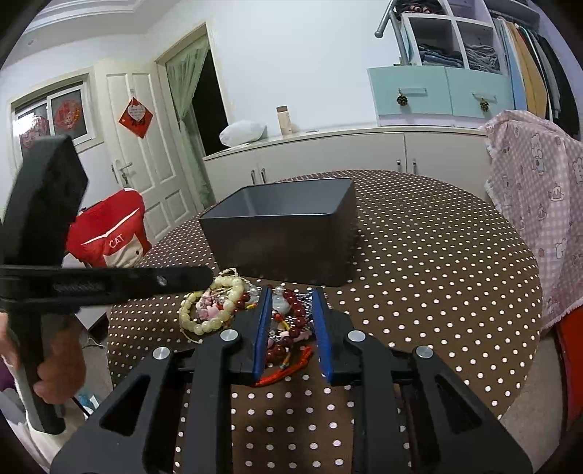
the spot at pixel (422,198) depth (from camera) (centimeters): 29.9
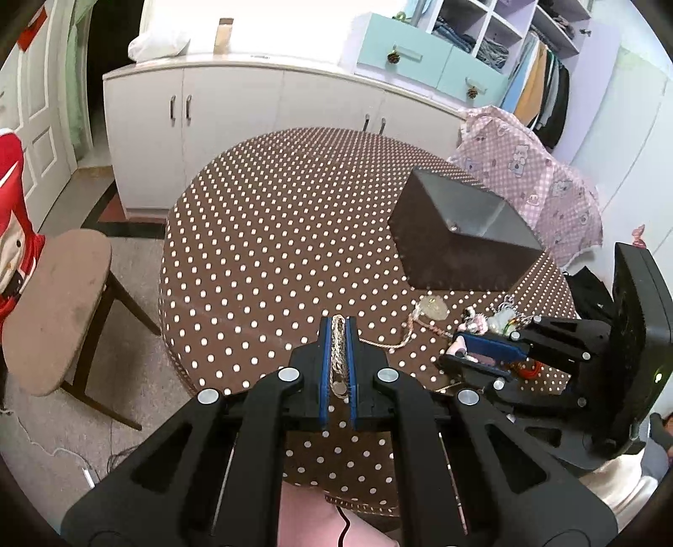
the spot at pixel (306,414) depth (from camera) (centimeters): 6.5
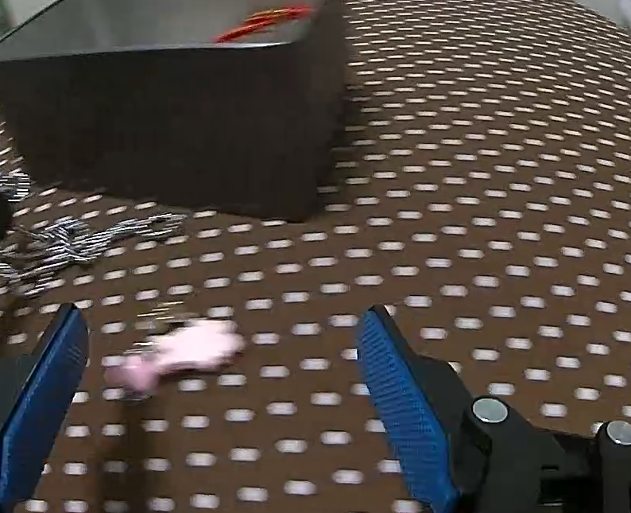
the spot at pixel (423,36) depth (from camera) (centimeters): 27.6
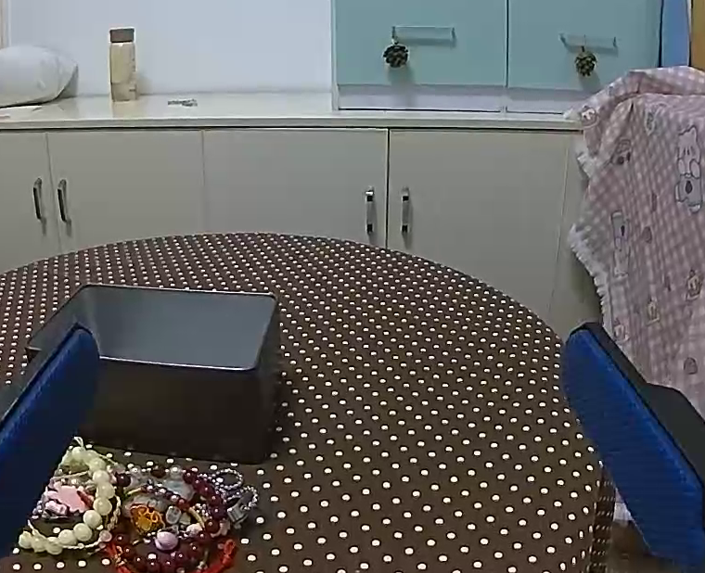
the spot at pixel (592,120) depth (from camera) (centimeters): 105.1
